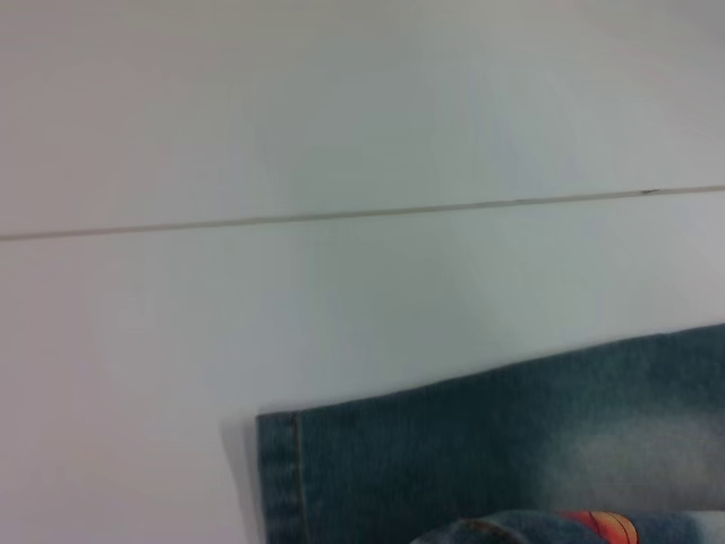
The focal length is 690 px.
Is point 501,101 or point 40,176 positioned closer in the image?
point 40,176

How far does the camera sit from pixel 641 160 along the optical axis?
1.685 ft

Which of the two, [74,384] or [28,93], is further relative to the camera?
[28,93]

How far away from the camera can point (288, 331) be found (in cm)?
33.6

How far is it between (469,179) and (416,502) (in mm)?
217

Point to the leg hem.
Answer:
[283, 475]

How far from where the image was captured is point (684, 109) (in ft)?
1.909

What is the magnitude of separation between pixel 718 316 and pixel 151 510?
352 millimetres

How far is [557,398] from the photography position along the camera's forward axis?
358mm

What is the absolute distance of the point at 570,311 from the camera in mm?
399

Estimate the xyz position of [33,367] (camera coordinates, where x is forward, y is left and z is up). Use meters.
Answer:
(0.290, 0.134, -0.039)

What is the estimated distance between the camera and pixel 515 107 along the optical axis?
0.504 metres

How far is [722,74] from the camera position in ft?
2.108

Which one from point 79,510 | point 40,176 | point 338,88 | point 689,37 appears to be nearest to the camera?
point 79,510

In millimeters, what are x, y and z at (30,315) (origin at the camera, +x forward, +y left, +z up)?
(304, 142, -18)

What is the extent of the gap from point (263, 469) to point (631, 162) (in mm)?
362

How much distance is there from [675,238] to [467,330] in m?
0.194

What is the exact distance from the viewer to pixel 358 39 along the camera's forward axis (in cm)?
49.4
